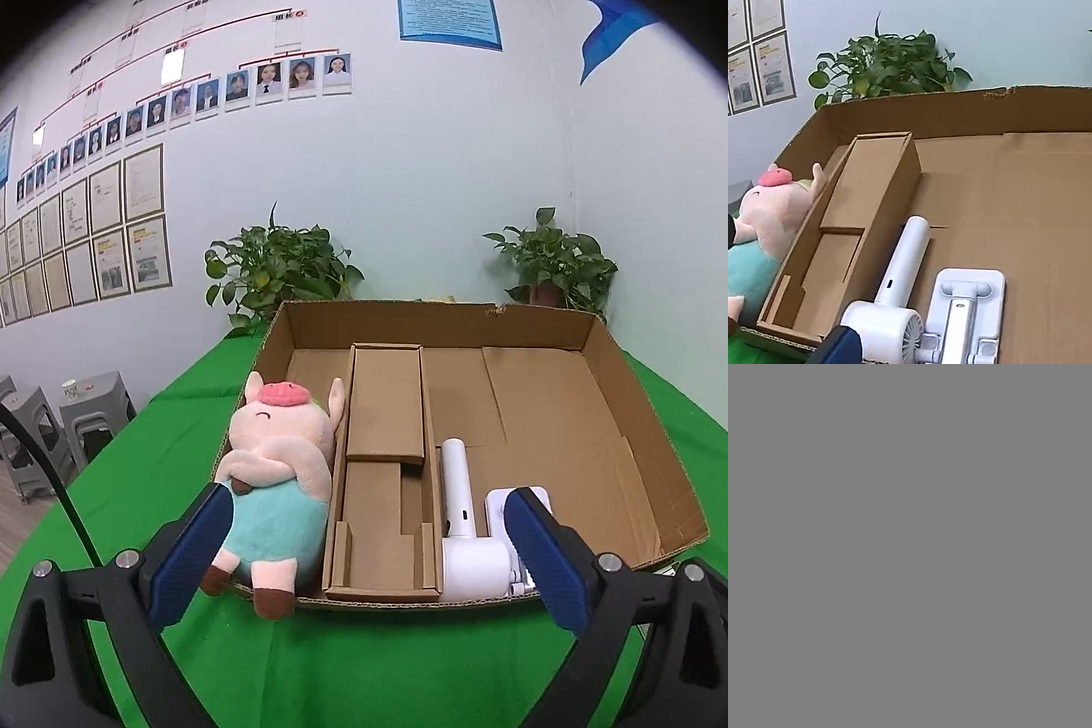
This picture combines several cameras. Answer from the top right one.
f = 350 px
Tell me how far into the scene the white folding stand at (x=965, y=317) sits, measured from the camera. 265 millimetres
Could you figure out which of the cardboard insert at (x=873, y=189) and the white handheld fan at (x=897, y=289) is farther away? The cardboard insert
Next: the spot at pixel (x=980, y=77) or the pink pig plush at (x=760, y=237), which is closer to the camera? The pink pig plush at (x=760, y=237)
Need depth of the spot at pixel (x=894, y=288) from the camera. 309 millimetres
Would the spot at pixel (x=848, y=123) be farther from the viewpoint than the spot at pixel (x=973, y=238)? Yes
What's the camera's distance to the spot at pixel (x=780, y=131)? 1761 millimetres
